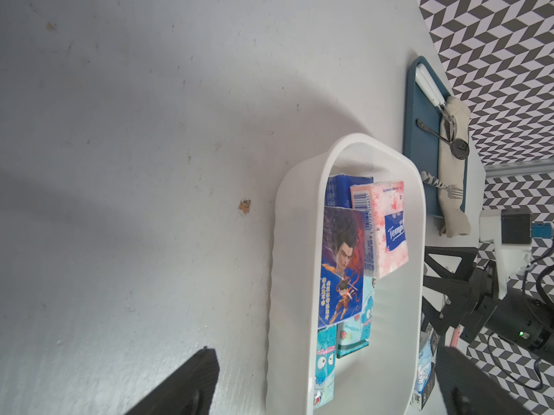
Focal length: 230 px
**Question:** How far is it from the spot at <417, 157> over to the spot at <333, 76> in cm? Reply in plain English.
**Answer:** Around 21.0 cm, point to point.

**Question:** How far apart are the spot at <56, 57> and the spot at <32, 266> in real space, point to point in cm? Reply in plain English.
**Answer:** 8.6 cm or so.

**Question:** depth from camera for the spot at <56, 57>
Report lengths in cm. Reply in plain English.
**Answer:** Close to 11.9 cm.

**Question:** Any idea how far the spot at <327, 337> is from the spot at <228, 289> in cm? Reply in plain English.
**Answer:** Roughly 9.5 cm in a straight line.

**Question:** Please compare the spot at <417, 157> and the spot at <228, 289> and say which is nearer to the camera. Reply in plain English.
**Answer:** Closer: the spot at <228, 289>

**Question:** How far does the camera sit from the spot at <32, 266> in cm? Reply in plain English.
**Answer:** Roughly 11.5 cm.

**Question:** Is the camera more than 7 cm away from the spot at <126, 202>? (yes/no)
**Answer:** Yes

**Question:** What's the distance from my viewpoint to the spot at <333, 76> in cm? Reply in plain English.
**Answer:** Estimated at 23.0 cm.

